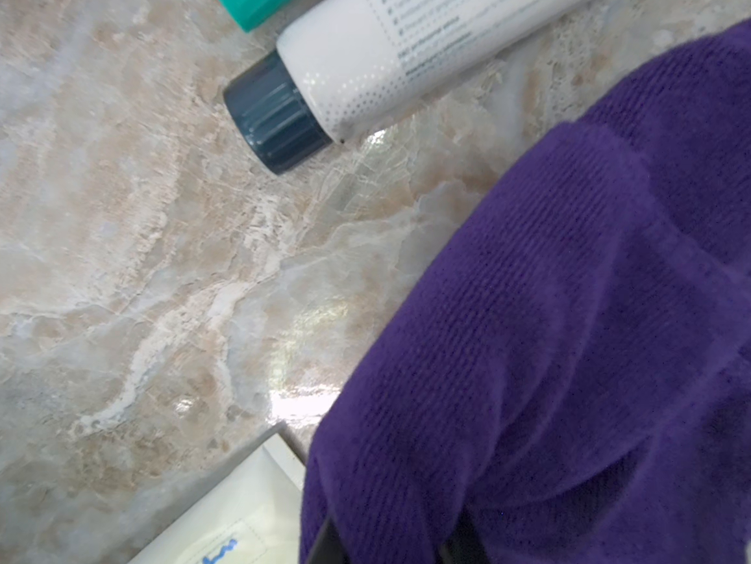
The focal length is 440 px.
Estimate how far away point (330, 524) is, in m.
0.073
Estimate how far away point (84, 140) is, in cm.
14.8
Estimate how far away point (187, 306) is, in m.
0.157
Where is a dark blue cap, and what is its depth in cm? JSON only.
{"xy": [269, 110], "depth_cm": 11.3}
